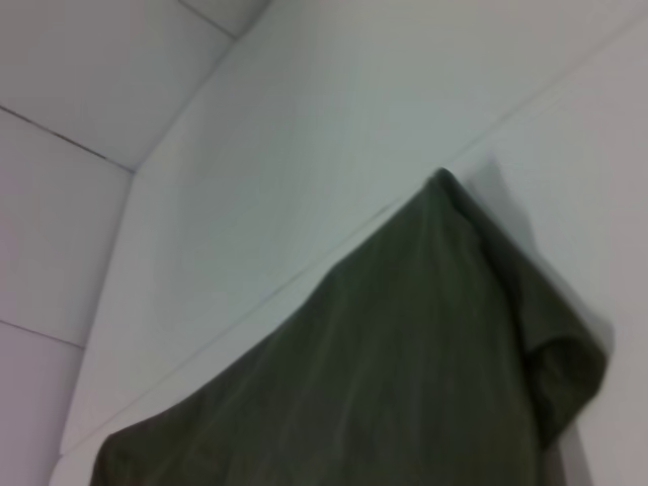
Query: I'd like the distance from the camera to the spot at pixel 598,49. Give it in cm. No need to be exact.
Result: 35
Query: I'd like the distance from the camera to the spot at pixel 621,229. Give it in cm. No need to be exact.
Result: 29
Query: I'd like the distance from the camera to the spot at pixel 209,72. Give it in cm. No need to be exact.
Result: 107
Query: I'd like the distance from the camera to the spot at pixel 316,222. Give it in cm. No need to be exact.
Result: 54
Query: I'd like the distance from the camera to the spot at pixel 543,99. Give it in cm. No need to be exact.
Result: 37
Query: I'd like the distance from the camera to the spot at pixel 583,229. Give it in cm. No need to be exact.
Result: 30
Query: depth of the spot at pixel 111,285
Give it in cm. No need to be exact.
Result: 107
